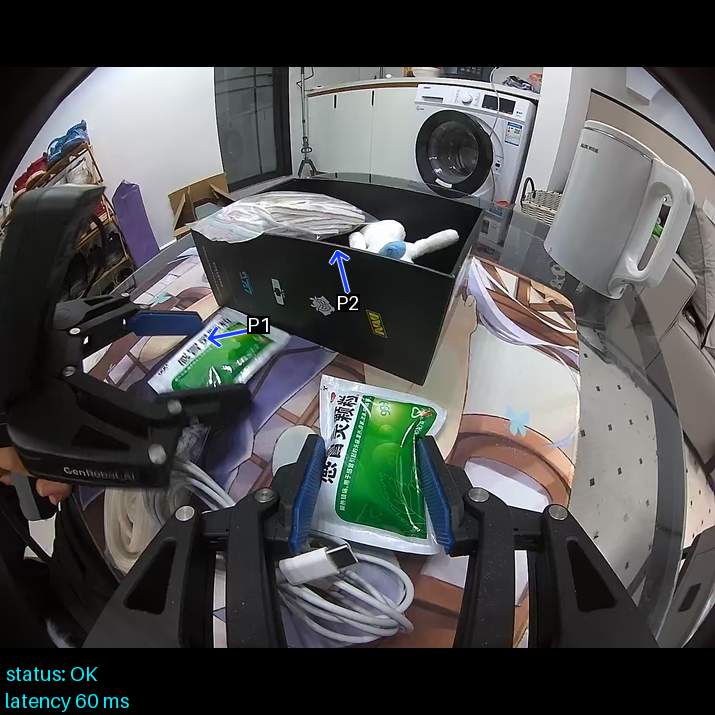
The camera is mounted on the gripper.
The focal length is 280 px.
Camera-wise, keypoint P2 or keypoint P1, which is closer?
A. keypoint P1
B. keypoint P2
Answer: B
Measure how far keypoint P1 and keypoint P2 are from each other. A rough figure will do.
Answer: 4 in
